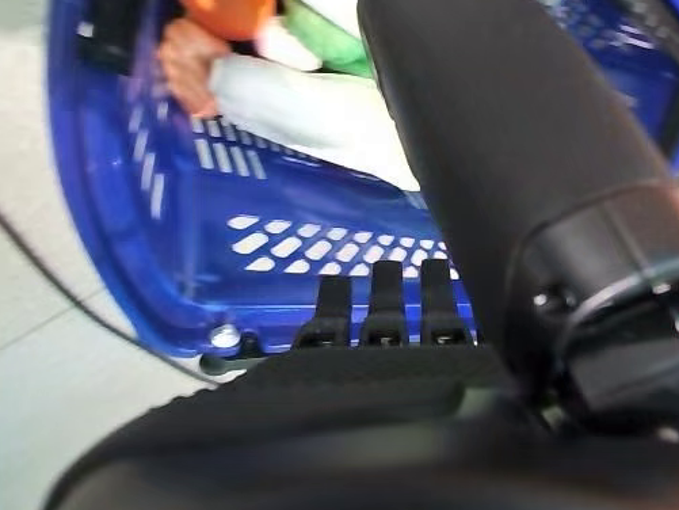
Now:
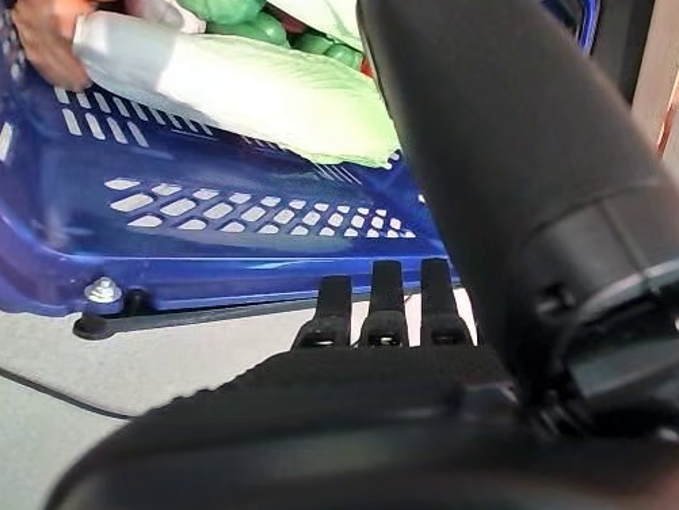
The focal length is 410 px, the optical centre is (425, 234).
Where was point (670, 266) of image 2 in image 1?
on the gripper
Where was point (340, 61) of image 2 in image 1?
hidden
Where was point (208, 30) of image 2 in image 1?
[323, 68]
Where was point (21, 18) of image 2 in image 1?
[168, 58]
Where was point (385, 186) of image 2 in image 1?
hidden
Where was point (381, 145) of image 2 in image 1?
hidden
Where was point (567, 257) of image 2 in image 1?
on the gripper
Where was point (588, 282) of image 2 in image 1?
on the gripper
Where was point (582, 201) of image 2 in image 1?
on the gripper
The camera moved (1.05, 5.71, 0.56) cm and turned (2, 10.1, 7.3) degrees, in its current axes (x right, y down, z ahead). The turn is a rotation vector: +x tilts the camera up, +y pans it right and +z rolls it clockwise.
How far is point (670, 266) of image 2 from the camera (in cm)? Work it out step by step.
Match in image 1: it moves with the camera, so can't triangulate
Depth by eye ≈ 5.0 cm
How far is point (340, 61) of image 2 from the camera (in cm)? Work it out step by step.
Match in image 1: hidden, so can't triangulate
Depth by eye ≈ 44.8 cm
